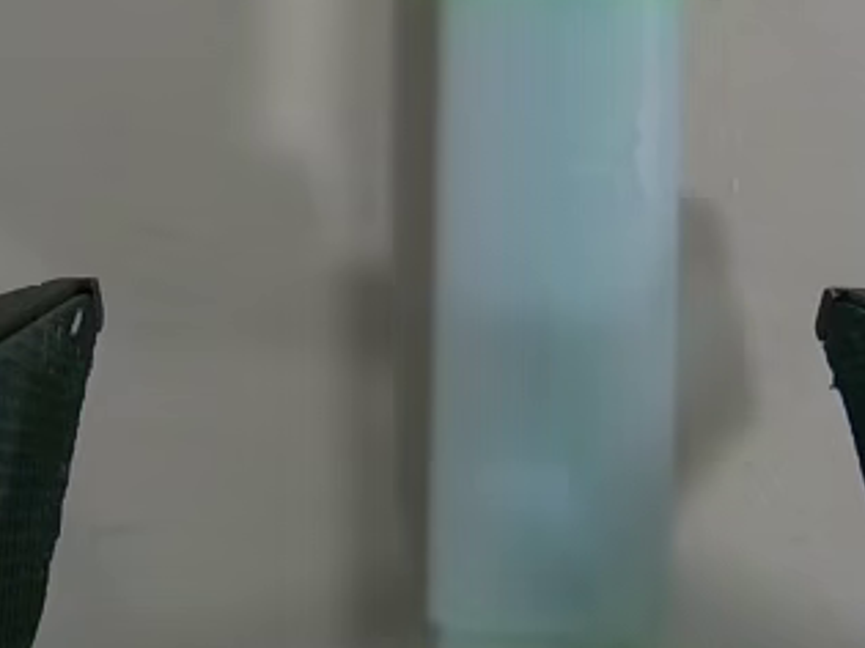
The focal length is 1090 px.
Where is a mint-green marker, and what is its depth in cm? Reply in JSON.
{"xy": [550, 295], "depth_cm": 11.0}
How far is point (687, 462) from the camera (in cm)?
12.3
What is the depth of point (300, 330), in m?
0.13
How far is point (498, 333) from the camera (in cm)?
11.1
